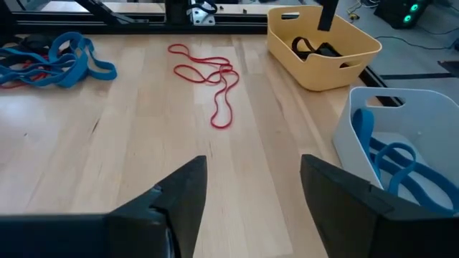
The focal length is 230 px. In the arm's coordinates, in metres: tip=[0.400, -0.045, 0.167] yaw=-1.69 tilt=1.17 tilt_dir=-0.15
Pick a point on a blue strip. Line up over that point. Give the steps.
Blue strip: at (399, 168)
Spot straight below the gripper: below the image
Gap right in the image ≈ 0.222 m
Gap up in the image ≈ 0.117 m
Image right, in the arm's axes = (cos(yaw), sin(yaw)) = (cos(-1.69), sin(-1.69)) = (-0.119, -0.993)
Image up, in the arm's axes = (-sin(yaw), cos(yaw)) = (0.993, -0.119)
Move = gap right × image right + gap up × image up = 0.222 × (-0.119, -0.993) + 0.117 × (0.993, -0.119) = (0.090, -0.234) m
New position = tip + move = (0.400, -0.045) + (0.090, -0.234) = (0.490, -0.279) m
Length of the move = √(0.090² + (-0.234)²) = 0.251 m
Lined up already (within 0.02 m)? 0.251 ≥ 0.02, so no
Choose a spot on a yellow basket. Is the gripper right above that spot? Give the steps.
Yellow basket: at (318, 72)
Spot straight below the gripper: below the image
Gap right in the image ≈ 0.145 m
Gap up in the image ≈ 0.281 m
Image right, in the arm's axes = (cos(yaw), sin(yaw)) = (cos(-1.69), sin(-1.69)) = (-0.119, -0.993)
Image up, in the arm's axes = (-sin(yaw), cos(yaw)) = (0.993, -0.119)
Move = gap right × image right + gap up × image up = 0.145 × (-0.119, -0.993) + 0.281 × (0.993, -0.119) = (0.262, -0.177) m
New position = tip + move = (0.400, -0.045) + (0.262, -0.177) = (0.662, -0.222) m
Length of the move = √(0.262² + (-0.177)²) = 0.316 m
Lined up (within 0.02 m)? 0.316 ≥ 0.02, so no
